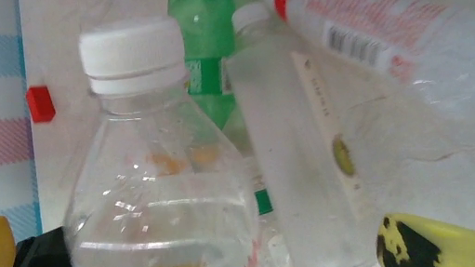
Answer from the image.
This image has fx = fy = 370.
the small red block overall length: 6.4 centimetres
grip width for the small red block: 3.9 centimetres
closest between the small red block and the green bottle: the green bottle
